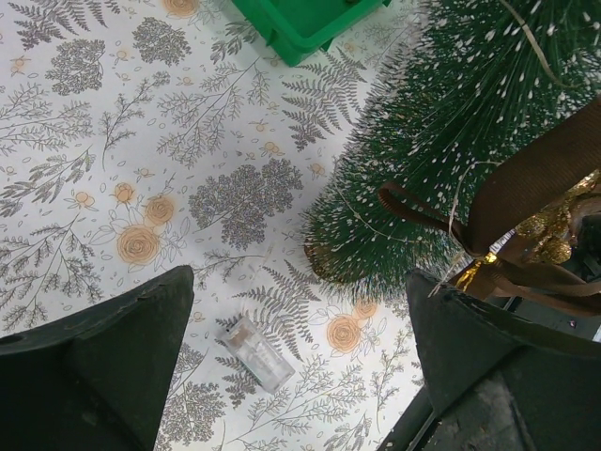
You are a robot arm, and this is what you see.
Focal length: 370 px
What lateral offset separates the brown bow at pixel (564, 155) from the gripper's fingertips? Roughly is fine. 8 cm right
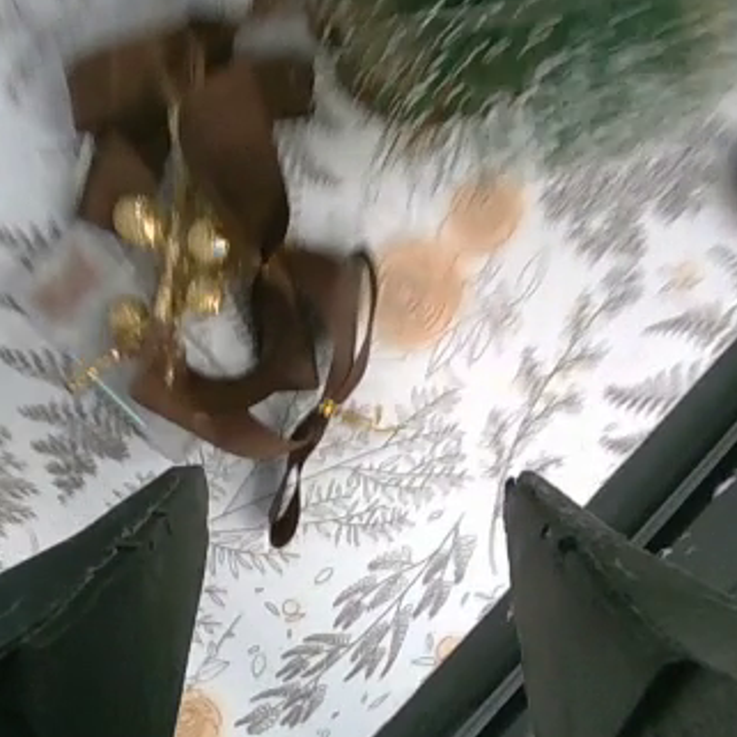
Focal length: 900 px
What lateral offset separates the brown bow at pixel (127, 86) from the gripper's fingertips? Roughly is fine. 6 cm left
